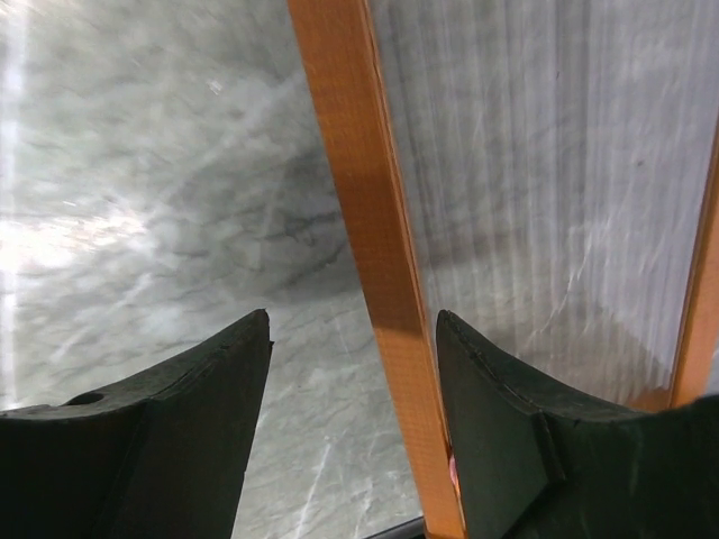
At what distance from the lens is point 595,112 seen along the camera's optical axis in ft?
0.593

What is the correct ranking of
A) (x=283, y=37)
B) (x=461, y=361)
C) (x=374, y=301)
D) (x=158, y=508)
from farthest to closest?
(x=374, y=301)
(x=283, y=37)
(x=461, y=361)
(x=158, y=508)

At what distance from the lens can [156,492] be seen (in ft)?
0.234

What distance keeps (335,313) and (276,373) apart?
0.036 metres

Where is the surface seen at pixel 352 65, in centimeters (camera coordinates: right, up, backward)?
(-0.5, 5.9, -12.9)

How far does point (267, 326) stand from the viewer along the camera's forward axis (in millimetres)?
143

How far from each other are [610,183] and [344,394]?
156 millimetres

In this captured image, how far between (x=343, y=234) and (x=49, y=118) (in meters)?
0.096

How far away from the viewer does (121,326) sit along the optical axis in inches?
6.08

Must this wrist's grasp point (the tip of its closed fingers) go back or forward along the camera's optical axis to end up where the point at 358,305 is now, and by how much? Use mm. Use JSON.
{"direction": "forward", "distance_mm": 35}

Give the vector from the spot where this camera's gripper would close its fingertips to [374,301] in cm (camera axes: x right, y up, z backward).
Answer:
(0.8, 0.6, -1.9)

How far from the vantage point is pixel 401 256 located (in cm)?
15.5

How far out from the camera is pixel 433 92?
15.5cm

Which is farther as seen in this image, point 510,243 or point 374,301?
point 510,243

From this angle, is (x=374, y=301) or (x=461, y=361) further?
(x=374, y=301)

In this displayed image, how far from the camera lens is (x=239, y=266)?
6.28 inches

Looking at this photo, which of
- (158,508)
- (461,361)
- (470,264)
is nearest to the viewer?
(158,508)

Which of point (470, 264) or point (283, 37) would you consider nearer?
point (283, 37)

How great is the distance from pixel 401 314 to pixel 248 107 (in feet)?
0.294

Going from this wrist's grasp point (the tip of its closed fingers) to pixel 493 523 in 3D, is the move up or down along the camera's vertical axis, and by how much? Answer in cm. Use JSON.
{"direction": "down", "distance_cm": 2.9}

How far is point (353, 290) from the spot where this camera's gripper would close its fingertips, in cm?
3.2

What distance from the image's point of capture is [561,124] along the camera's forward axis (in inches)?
7.00

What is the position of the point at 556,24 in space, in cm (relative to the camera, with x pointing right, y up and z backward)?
(6.9, 8.8, -15.9)

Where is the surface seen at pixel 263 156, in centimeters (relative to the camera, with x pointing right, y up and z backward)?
(-3.5, 3.7, -14.6)

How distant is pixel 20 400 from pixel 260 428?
0.089m

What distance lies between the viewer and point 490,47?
0.507 feet

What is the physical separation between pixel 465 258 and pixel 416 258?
2.4 centimetres
